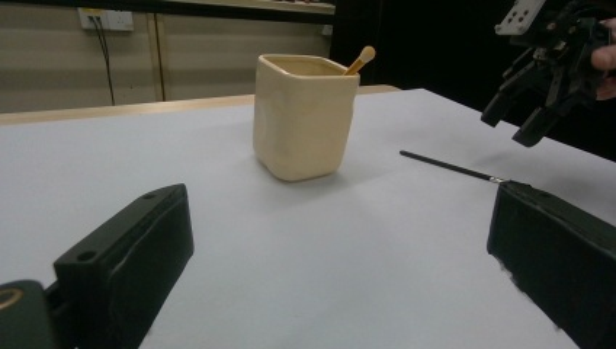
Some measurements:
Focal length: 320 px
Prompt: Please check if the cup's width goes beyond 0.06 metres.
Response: Yes

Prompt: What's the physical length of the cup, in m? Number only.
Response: 0.135

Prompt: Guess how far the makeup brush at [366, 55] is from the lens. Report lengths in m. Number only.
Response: 0.286

